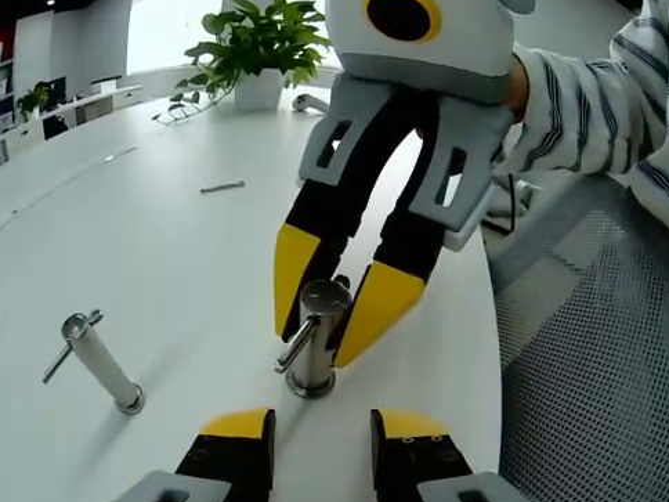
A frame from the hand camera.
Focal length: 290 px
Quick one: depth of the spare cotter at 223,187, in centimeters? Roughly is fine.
The spare cotter at 223,187 sits about 31 cm away.

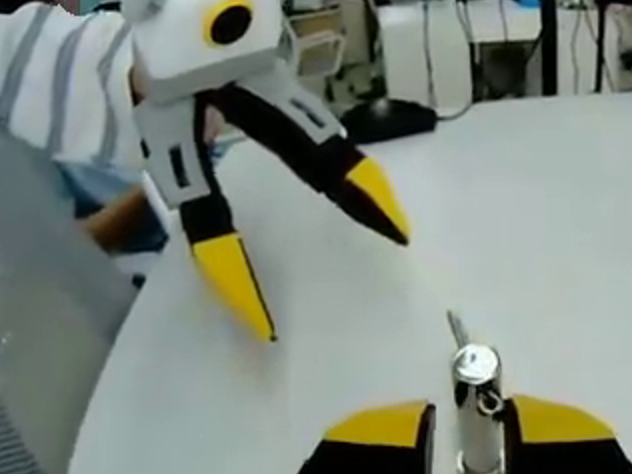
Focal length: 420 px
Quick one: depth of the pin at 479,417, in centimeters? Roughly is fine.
The pin at 479,417 sits about 10 cm away.

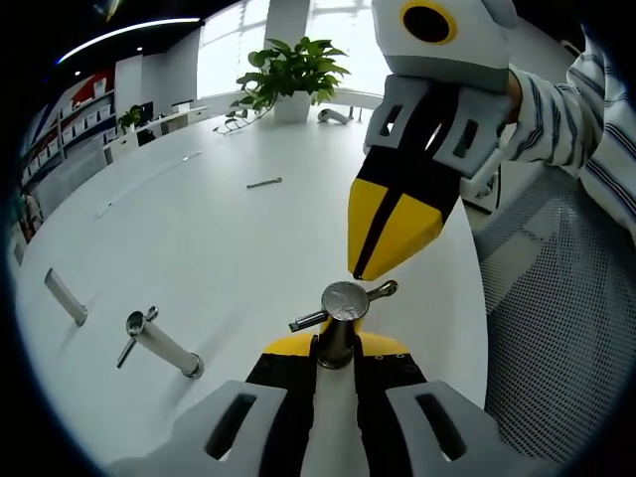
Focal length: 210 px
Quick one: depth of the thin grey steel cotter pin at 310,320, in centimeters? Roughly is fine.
The thin grey steel cotter pin at 310,320 sits about 8 cm away.

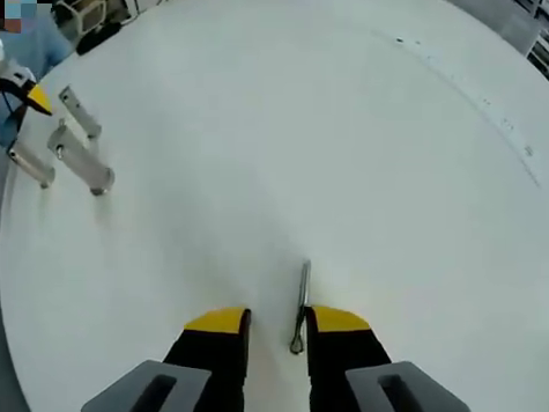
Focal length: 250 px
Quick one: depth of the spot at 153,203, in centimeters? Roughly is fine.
The spot at 153,203 sits about 16 cm away.

